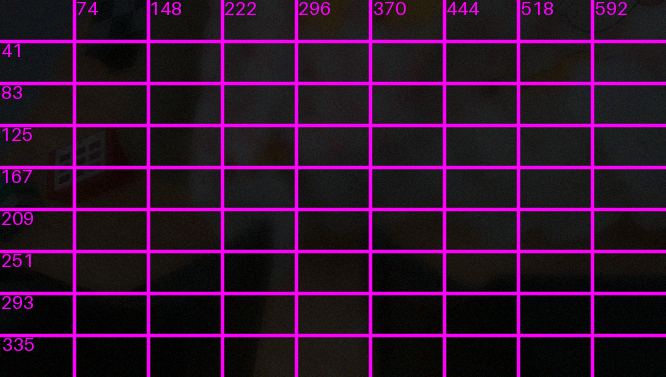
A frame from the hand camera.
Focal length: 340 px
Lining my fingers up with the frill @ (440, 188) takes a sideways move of 6.7 cm right.
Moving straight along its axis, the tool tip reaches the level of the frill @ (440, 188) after 3.7 cm.
